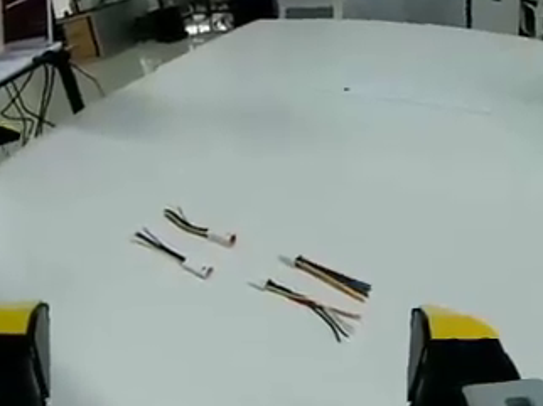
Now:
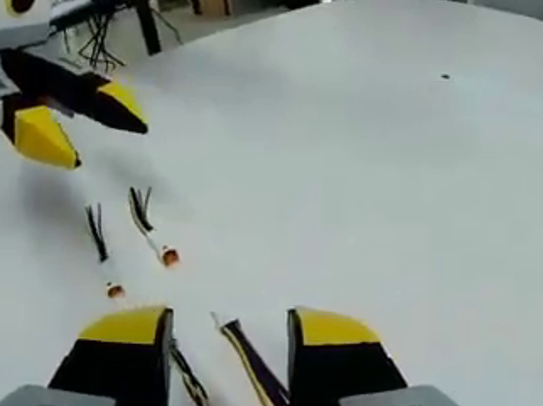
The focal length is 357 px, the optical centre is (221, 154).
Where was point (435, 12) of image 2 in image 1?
[319, 32]
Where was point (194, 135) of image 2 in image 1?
[185, 164]
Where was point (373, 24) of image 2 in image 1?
[271, 53]
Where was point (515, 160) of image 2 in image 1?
[411, 135]
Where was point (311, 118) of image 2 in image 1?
[265, 136]
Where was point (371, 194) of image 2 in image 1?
[332, 174]
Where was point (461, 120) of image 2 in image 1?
[367, 117]
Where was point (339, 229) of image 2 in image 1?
[324, 197]
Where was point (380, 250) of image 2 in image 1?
[353, 201]
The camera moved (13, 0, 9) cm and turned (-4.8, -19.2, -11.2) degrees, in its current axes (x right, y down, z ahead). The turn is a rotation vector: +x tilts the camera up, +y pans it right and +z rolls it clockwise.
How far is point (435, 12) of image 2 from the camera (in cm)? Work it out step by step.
Match in image 1: (319, 32)
Lens distortion: too large to triangulate
Depth: about 65.0 cm
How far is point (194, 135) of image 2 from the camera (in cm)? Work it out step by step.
Match in image 1: (185, 164)
Lens distortion: small
Without the rotation = (185, 164) rotated by (4.8, 19.2, 11.2) degrees = (307, 138)
Shift in x = 307 - 194 = 113 px
Pixels from centre = 307 - 221 = 86 px
Depth = (focal length * move right - pixels from centre * move ahead) / shift = (357 * 13 - 86 * 9) / 113 = (4641 - 774) / 113 = 3867 / 113 = 34.2 cm
